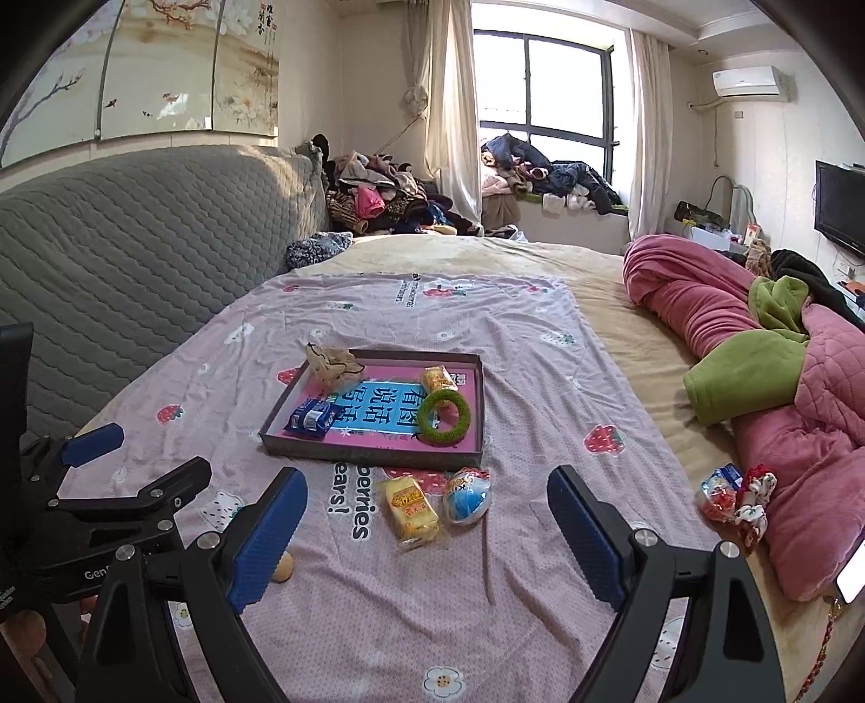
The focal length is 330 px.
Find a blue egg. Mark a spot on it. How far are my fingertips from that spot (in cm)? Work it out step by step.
Where the fingertips would meet: pixel (432, 469), depth ≈ 12.9 cm
Blue egg: pixel (468, 498), depth ≈ 30.8 cm
Ahead = object depth − fingertip depth = 30.8 − 12.9 = 17.9 cm
Right of the fingertips ≈ 3.7 cm
Down from the fingertips ≈ 8.1 cm
Total distance = √(ahead² + right² + down²) = √(17.9² + 3.7² + 8.1²) = 20.0 cm
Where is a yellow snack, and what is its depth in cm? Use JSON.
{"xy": [411, 511], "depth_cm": 31.5}
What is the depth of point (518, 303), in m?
0.795
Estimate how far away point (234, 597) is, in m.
0.055
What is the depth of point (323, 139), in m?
1.680
